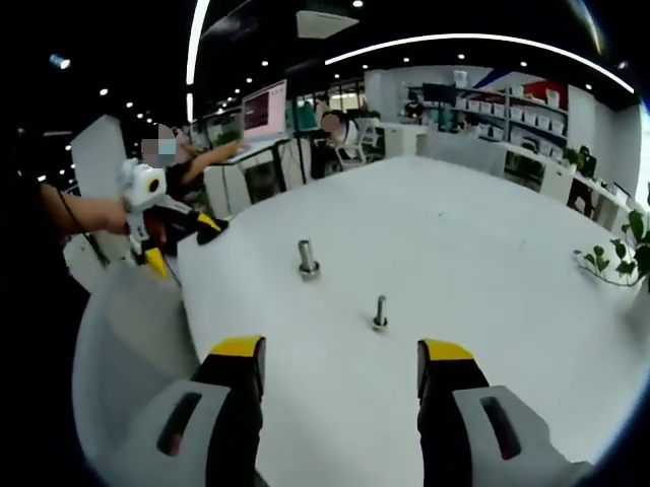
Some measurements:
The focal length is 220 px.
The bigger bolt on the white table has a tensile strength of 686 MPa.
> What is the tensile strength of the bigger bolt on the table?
686 MPa
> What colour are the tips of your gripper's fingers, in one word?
Yellow
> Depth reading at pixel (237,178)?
Its depth is about 1.853 m.
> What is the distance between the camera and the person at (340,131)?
Approximately 1.983 m.
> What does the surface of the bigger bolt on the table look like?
It has a shiny, silvery metallic surface.
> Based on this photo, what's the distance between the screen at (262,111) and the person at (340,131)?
It's about 1.462 m.
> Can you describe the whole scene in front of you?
Two metal bolts stand on a white table in front of my gripper, with a translucent bin at the left and a leafy plant at the right. Another gripper is held by someone on the left. Behind the table is an office with people, a computer monitor, shelves and bright ceiling lights.
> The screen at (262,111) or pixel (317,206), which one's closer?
Pixel (317,206) is closer to the camera.
